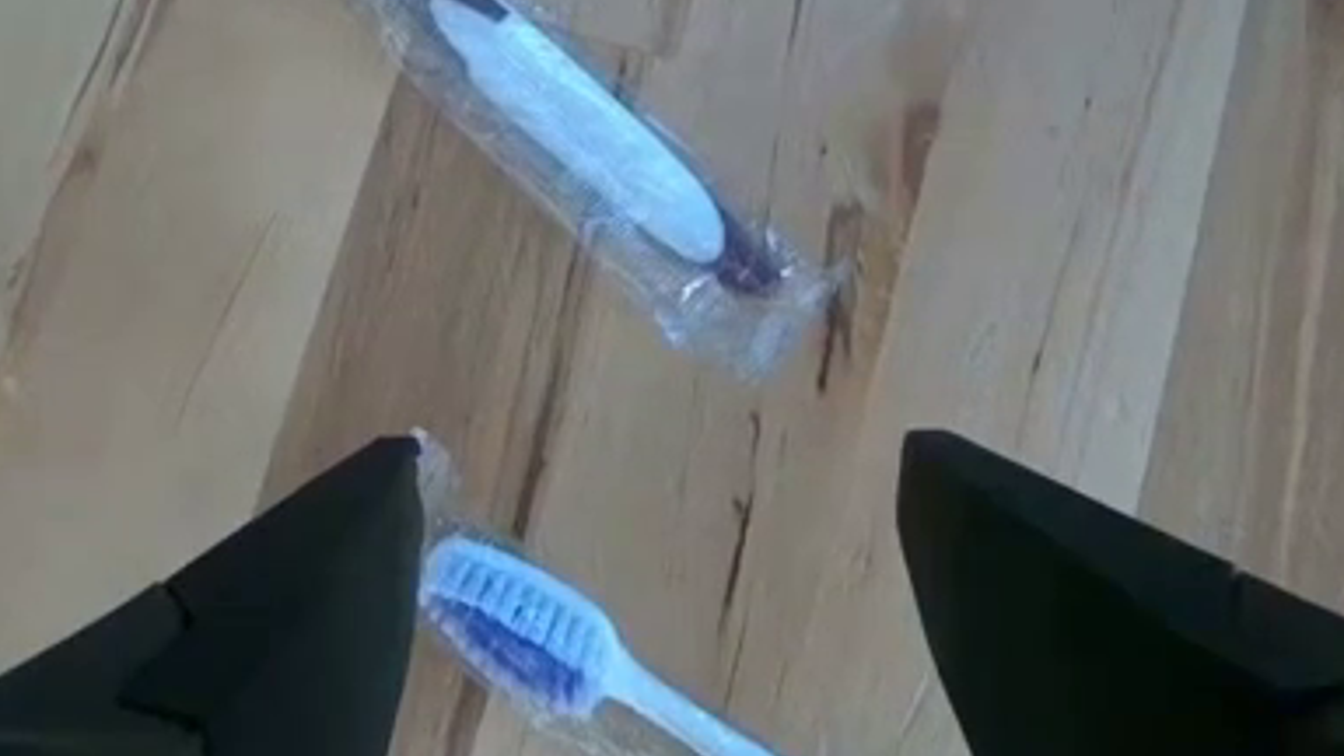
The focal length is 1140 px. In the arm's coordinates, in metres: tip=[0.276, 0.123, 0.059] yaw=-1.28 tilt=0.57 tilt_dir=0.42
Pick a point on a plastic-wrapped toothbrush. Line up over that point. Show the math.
Plastic-wrapped toothbrush: pixel (733, 295)
Going straight down, the gripper lands at: (681, 488)
Error right in the picture ≈ 0.008 m
Error up in the picture ≈ 0.030 m
Picture right, in the arm's axes = (cos(yaw), sin(yaw)) = (cos(-1.28), sin(-1.28)) = (0.287, -0.958)
Picture up, in the arm's axes = (-sin(yaw), cos(yaw)) = (0.958, 0.287)
Move = error right × picture right + error up × picture up = 0.008 × (0.287, -0.958) + 0.030 × (0.958, 0.287) = (0.031, 0.001) m
Target = tip + move = (0.276, 0.123) + (0.031, 0.001) = (0.307, 0.124) m
Distance to move = √(0.031² + 0.001²) = 0.031 m
Lined up to begin with (within 0.02 m)? 0.031 ≥ 0.02, so no
